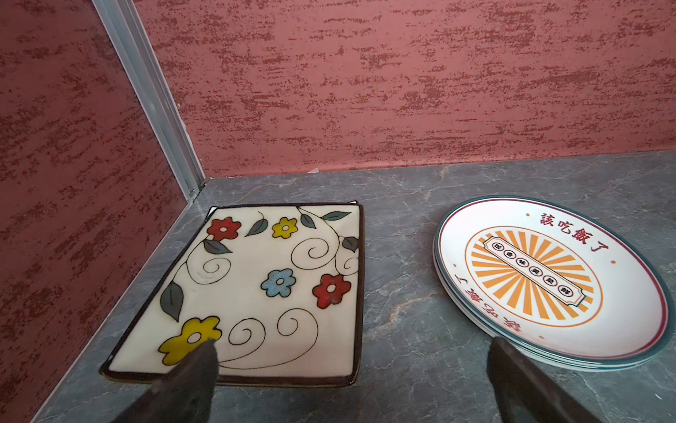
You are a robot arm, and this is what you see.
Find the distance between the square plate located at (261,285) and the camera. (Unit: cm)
29.6cm
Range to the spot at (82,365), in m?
0.275m
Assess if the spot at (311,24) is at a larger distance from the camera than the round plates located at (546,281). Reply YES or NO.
YES
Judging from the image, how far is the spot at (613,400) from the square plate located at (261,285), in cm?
31.6cm
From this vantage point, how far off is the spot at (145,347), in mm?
252mm
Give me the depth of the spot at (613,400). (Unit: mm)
210mm
